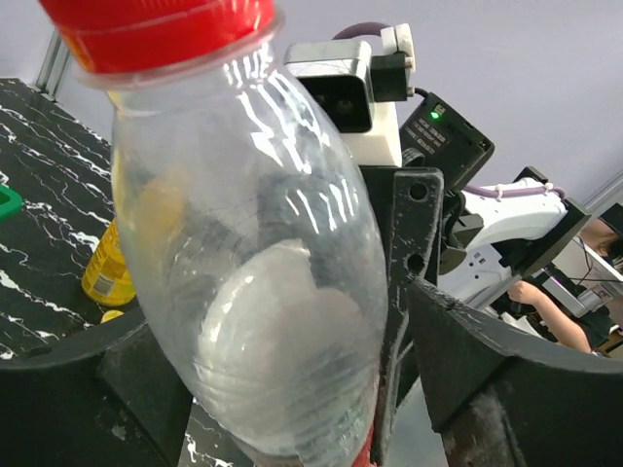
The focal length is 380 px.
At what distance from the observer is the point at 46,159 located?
24.04 inches

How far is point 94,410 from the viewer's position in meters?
0.081

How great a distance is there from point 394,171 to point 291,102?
0.115 meters

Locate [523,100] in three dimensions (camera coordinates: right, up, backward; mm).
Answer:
(417, 270, -745)

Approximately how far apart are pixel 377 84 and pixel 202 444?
1.405 feet

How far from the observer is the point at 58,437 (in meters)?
0.071

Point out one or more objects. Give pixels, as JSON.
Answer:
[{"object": "clear bottle", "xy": [262, 292]}]

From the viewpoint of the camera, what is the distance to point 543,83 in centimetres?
72.9

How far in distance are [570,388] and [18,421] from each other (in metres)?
0.092

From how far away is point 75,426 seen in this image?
0.248 ft

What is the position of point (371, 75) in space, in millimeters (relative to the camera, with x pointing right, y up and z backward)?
(27, 74, -173)

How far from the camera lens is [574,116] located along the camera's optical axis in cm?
75.4

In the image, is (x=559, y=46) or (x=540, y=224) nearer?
(x=540, y=224)

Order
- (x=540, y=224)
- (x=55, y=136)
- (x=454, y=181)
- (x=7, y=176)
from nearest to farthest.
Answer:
(x=454, y=181), (x=540, y=224), (x=7, y=176), (x=55, y=136)

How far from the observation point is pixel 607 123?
2.481 feet

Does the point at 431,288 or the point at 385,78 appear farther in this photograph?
the point at 385,78

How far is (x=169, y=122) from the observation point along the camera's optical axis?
6.9 centimetres

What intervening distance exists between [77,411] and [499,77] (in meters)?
0.843
